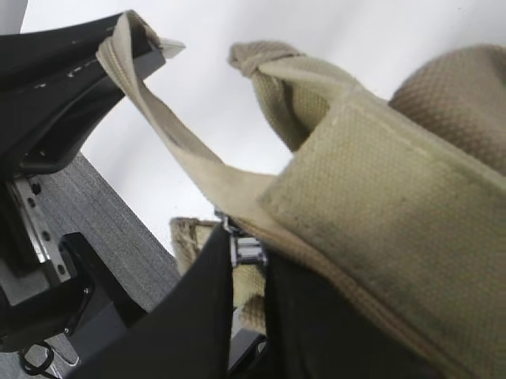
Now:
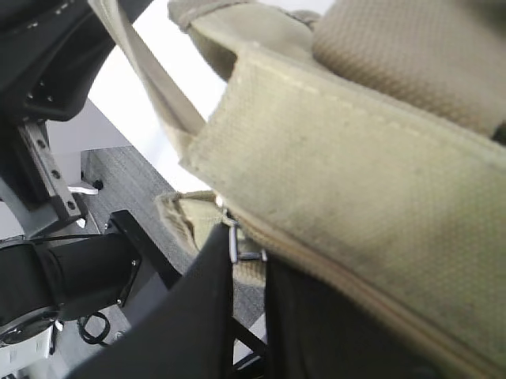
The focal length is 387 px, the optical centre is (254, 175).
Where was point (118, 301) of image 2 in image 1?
[66, 330]
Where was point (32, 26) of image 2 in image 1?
[40, 86]
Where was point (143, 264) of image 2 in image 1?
[96, 293]
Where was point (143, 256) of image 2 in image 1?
[97, 284]
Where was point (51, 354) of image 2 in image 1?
out of view
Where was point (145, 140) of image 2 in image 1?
[106, 162]
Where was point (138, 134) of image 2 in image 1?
[99, 154]
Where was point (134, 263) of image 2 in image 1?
[86, 291]
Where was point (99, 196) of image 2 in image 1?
hidden
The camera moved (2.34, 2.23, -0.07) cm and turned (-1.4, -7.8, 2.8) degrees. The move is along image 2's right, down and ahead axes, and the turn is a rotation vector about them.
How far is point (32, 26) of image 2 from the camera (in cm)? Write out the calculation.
Same point in image 1: (40, 86)
Lens distortion: small
Without the rotation = (40, 86) rotated by (1.4, 7.8, -2.8) degrees = (99, 91)
Parallax in x = 99 - 32 = 67 px
Pixels from centre = 99 - 254 = -155 px
Depth = (focal length * move right - pixels from centre * move ahead) / parallax = (387 * 2.34 - (-155) * (-0.07)) / 67 = (905.58 - 10.85) / 67 = 894.73 / 67 = 13.4 cm
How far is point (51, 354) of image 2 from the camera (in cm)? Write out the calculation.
Same point in image 1: out of view, so can't triangulate
Depth: about 282.2 cm
